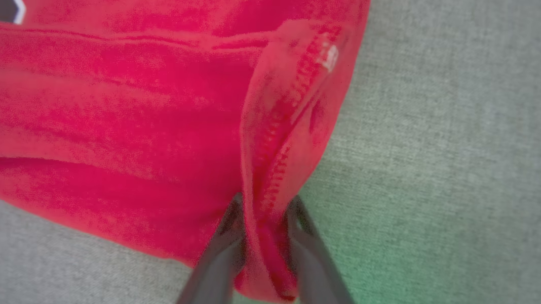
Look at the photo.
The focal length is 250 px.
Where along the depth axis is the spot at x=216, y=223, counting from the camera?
0.09 metres
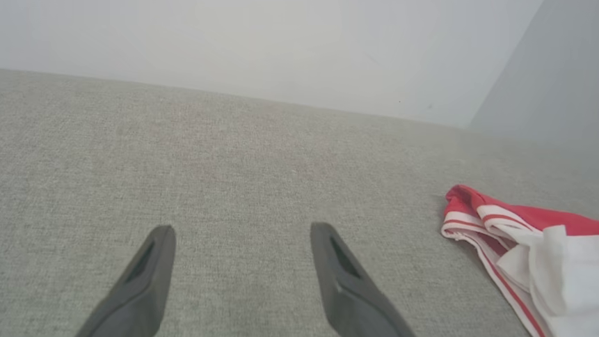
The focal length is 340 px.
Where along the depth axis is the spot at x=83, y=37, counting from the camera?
0.48 metres
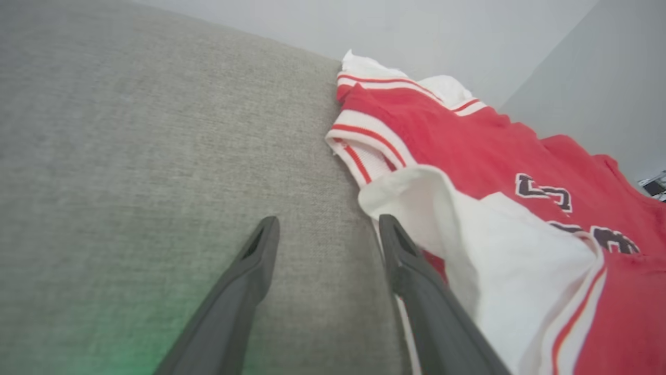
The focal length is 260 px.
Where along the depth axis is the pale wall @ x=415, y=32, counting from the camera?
0.44 metres
